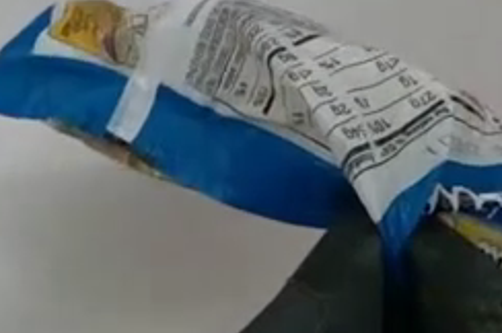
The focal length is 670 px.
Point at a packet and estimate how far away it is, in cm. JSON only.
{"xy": [280, 116], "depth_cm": 10.8}
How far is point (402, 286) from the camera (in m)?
0.084
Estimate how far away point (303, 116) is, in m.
0.105
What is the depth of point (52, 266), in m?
0.213
